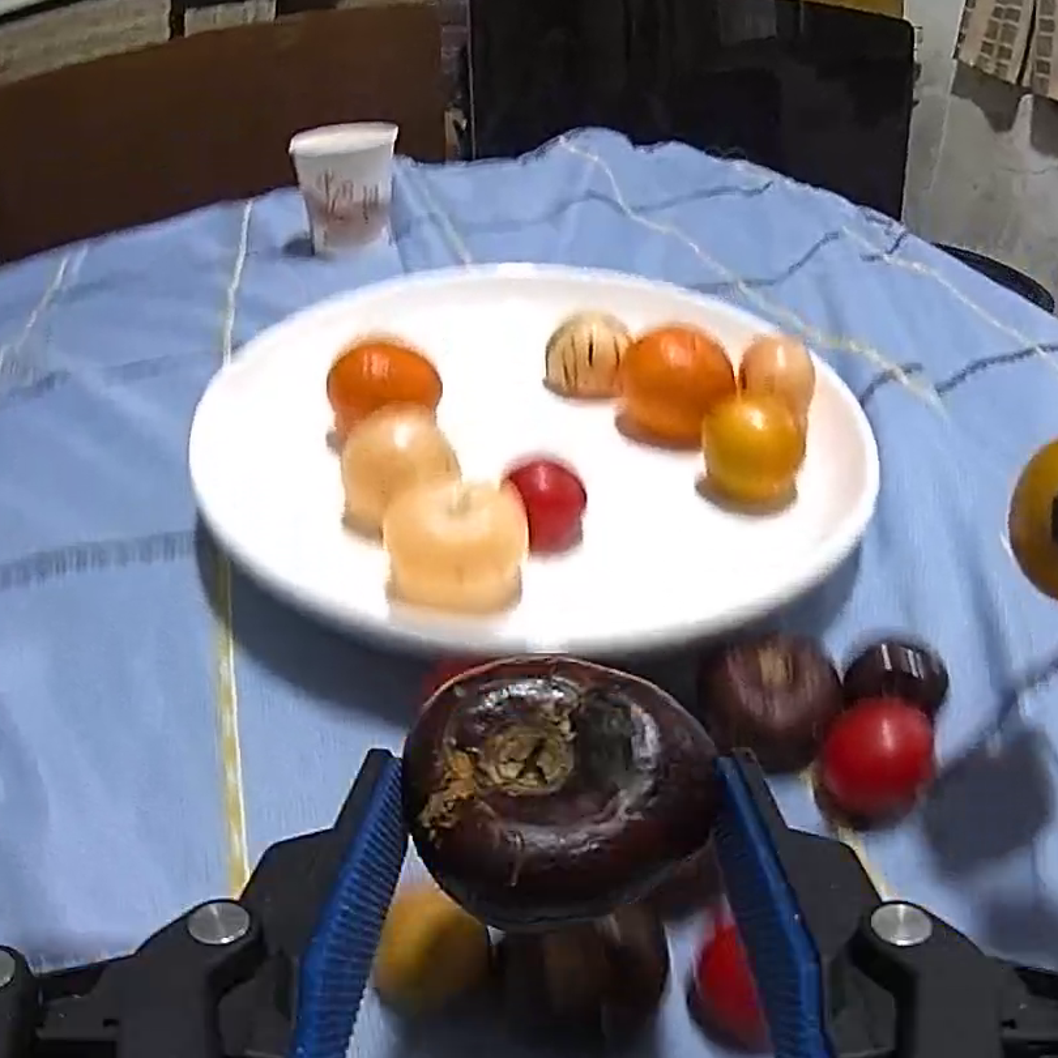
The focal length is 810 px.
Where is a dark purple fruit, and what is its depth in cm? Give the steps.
Location: (563, 785)
Endpoints: (407, 811), (714, 767)
Span in the image = sqrt((714 - 407)^2 + (811 - 767)^2) = 310 px
Physical span ≈ 4.4 cm
Distance from the camera = focal length * physical span / span in the image = 810 * 4.4 / 310 = 11.5 cm
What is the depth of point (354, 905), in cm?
8.4
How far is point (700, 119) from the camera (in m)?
1.314
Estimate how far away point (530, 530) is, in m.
0.258
